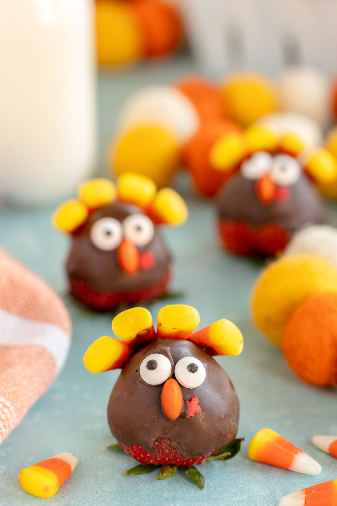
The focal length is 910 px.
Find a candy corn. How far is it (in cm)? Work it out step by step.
Pixel: (280, 453)
Opposite edges: (251, 441), (321, 470)
Size in the image = √((321 − 251)² + (470 − 441)²) = 76 px
True size ≈ 2.2 cm
Depth = focal length × true size ÷ size in the image = 910 × 2.2 ÷ 76 = 26.3 cm
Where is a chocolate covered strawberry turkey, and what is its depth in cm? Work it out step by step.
Pixel: (170, 389)
Opposite edges: (146, 309), (200, 487)
Size in the image = √((200 − 146)² + (487 − 309)²) = 186 px
True size ≈ 5.2 cm
Depth = focal length × true size ÷ size in the image = 910 × 5.2 ÷ 186 = 25.4 cm
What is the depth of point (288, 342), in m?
0.291
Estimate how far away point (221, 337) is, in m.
0.254
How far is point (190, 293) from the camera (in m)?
0.351
